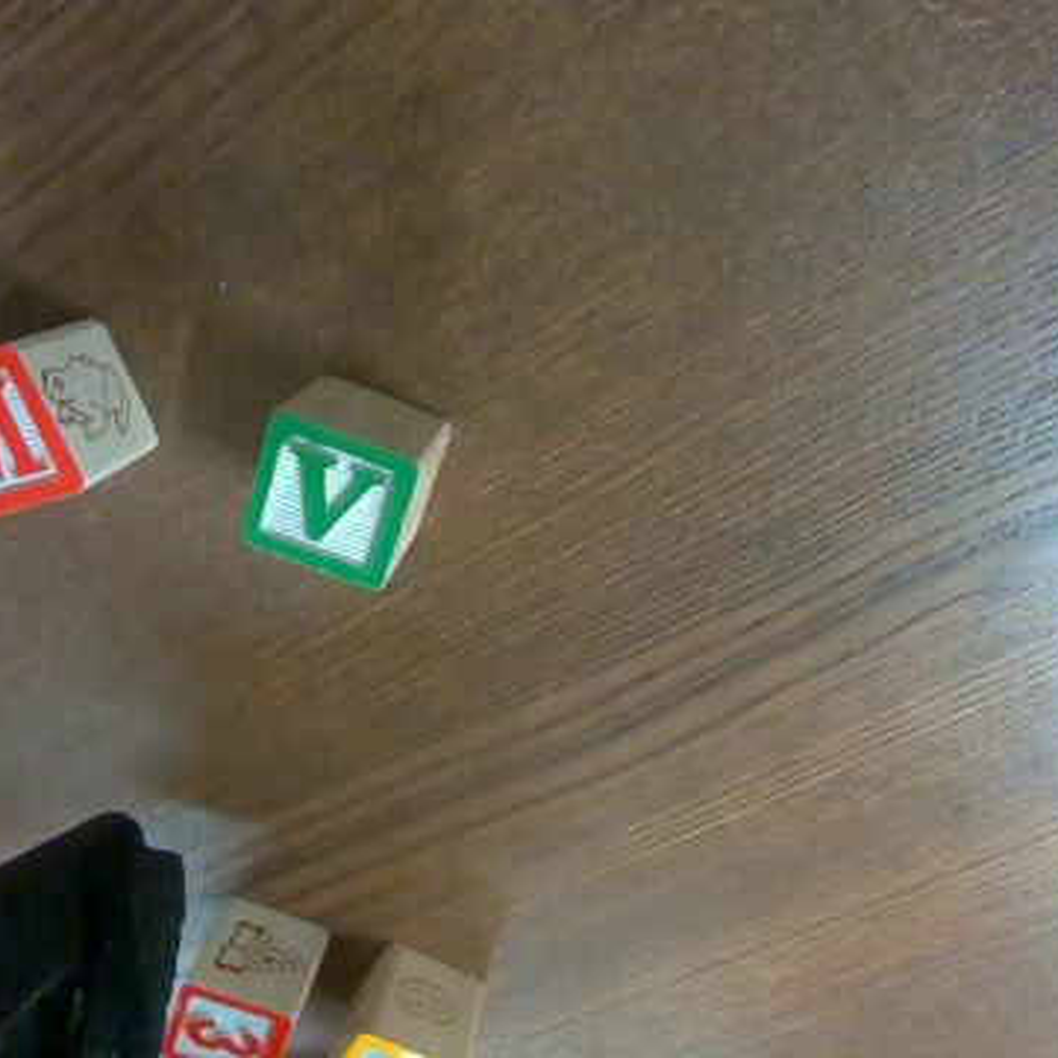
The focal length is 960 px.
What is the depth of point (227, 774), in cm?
24.7
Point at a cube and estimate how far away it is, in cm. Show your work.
Pixel: (415, 1000)
Edge pixels: (357, 999), (477, 1014)
Apparent span = sqrt((477 - 357)^2 + (1014 - 999)^2) = 121 px
Real span ≈ 3.3 cm
Depth = focal length * real span / apparent span = 960 * 3.3 / 121 = 26.2 cm
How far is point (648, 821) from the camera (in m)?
0.248
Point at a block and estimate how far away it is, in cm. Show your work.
Pixel: (24, 421)
Edge pixels: (0, 348), (46, 500)
Apparent span = sqrt((46 - 0)^2 + (500 - 348)^2) = 159 px
Real span ≈ 2.9 cm
Depth = focal length * real span / apparent span = 960 * 2.9 / 159 = 17.5 cm
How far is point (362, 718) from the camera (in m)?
0.239
